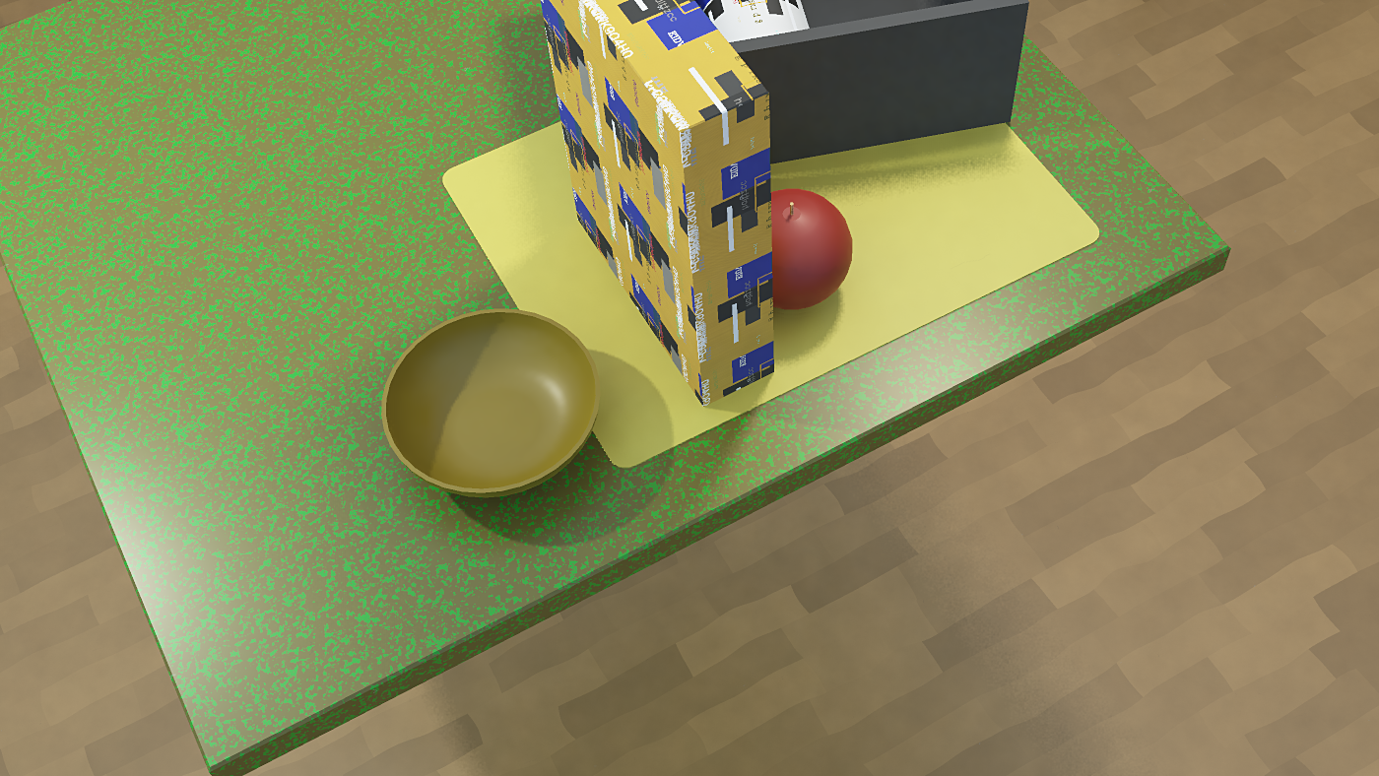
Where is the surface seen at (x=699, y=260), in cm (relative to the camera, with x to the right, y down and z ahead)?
(0.6, -7.6, 98.9)

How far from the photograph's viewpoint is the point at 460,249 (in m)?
1.206

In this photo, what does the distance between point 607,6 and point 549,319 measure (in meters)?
0.247

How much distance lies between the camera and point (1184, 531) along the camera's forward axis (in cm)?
184.9

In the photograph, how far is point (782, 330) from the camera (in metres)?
1.150

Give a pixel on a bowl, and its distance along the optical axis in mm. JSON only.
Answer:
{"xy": [491, 402], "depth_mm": 1125}

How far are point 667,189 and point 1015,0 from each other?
0.336 metres

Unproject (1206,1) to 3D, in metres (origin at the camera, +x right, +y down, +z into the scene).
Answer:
(0.713, -0.534, 2.297)

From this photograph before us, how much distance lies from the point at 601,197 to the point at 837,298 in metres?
0.181

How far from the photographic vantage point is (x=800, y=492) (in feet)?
6.238

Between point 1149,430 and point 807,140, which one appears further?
point 1149,430

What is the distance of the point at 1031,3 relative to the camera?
2312mm

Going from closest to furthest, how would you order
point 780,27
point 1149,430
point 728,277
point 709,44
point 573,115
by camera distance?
point 709,44
point 728,277
point 573,115
point 780,27
point 1149,430

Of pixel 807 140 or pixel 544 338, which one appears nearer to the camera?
pixel 544 338

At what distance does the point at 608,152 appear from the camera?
104.8cm

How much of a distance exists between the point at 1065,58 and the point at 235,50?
1.280 metres

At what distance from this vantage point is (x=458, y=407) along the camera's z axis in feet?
3.688

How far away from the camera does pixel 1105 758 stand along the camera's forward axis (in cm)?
171.0
